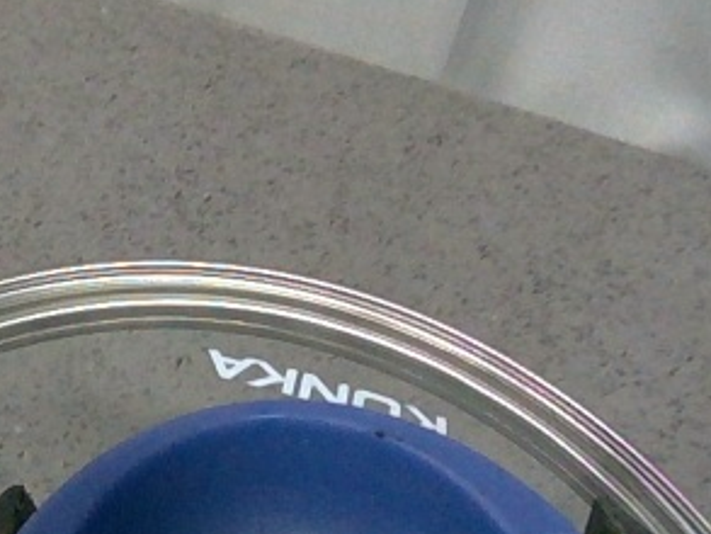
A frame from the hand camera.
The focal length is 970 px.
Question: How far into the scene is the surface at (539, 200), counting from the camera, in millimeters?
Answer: 374

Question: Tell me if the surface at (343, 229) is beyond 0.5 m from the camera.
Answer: nope

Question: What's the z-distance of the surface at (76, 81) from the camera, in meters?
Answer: 0.36

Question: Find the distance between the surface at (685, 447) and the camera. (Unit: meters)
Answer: 0.30

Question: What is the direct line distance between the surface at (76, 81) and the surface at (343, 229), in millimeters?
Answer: 120

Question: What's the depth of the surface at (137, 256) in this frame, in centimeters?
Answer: 31

